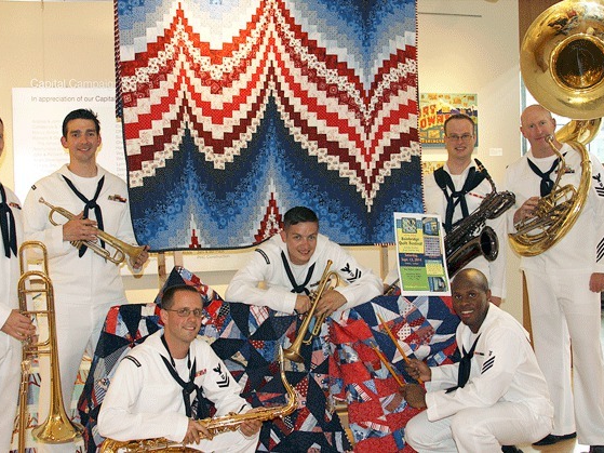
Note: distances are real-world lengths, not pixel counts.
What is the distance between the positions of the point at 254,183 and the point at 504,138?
384 cm

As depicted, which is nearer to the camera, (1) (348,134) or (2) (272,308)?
(2) (272,308)

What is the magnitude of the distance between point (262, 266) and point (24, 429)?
1.60m

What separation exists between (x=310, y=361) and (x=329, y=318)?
0.90 feet

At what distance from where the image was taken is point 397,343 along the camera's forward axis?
14.3 feet

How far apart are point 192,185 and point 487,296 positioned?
1.90 meters

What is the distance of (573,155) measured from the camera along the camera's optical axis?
507cm

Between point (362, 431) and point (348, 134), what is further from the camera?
point (348, 134)

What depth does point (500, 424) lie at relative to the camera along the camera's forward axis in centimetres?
396

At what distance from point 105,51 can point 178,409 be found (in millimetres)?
3911

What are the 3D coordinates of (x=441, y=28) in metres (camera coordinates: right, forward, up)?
(1.39, 7.62, 1.98)

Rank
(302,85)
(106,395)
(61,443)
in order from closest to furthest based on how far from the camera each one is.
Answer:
(106,395) → (61,443) → (302,85)

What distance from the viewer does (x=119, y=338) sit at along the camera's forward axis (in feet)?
13.5

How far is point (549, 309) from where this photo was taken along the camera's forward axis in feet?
16.7

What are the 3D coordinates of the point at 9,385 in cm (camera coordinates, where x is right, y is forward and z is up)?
(-154, 399, -83)

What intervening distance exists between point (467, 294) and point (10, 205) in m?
2.48

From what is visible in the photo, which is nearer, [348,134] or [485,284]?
[485,284]

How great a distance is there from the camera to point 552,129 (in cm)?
509

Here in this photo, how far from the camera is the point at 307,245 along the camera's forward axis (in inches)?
176

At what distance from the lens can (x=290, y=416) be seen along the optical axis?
4.23m

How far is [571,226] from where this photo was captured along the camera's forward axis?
191 inches

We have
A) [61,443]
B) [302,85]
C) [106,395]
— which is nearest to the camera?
[106,395]

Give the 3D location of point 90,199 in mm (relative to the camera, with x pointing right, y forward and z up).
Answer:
(-1238, 4441, 158)
